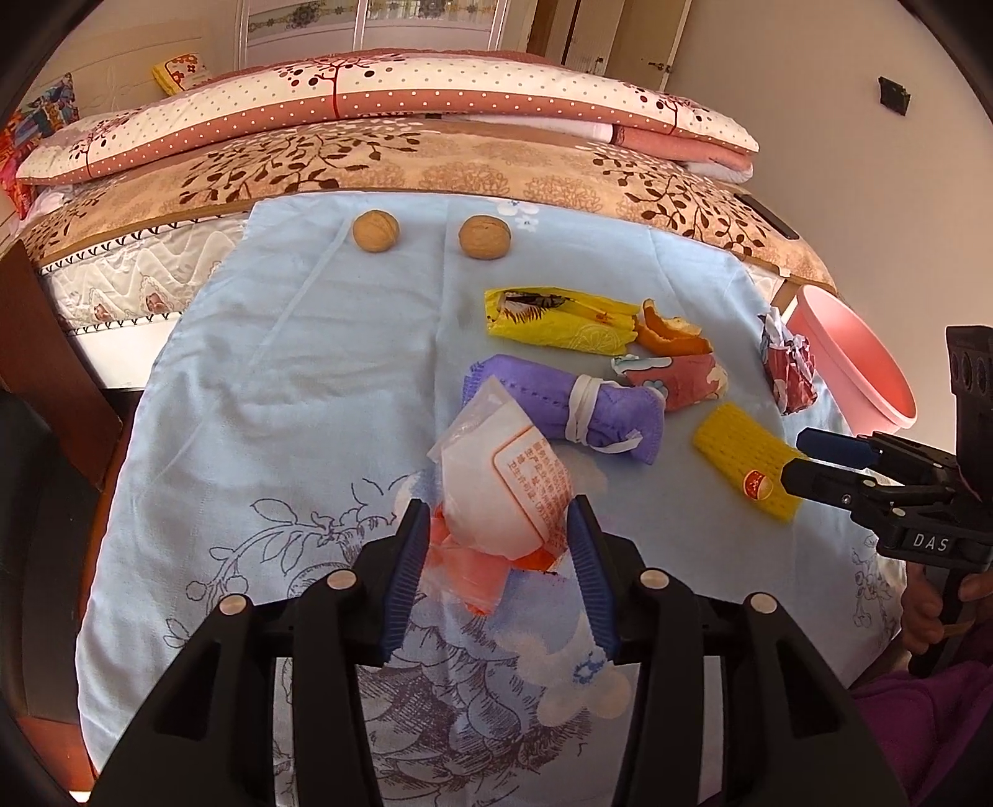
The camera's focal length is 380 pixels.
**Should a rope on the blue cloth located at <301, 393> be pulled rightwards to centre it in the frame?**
yes

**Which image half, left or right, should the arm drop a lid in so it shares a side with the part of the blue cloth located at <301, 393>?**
left

